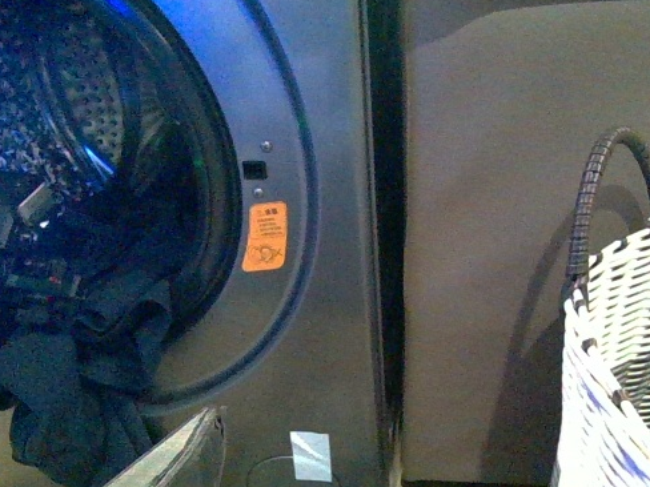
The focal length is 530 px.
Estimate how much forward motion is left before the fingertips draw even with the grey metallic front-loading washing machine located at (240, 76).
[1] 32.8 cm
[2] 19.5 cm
[1]
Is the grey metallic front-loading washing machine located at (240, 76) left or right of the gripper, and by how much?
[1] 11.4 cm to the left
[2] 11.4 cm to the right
[1]
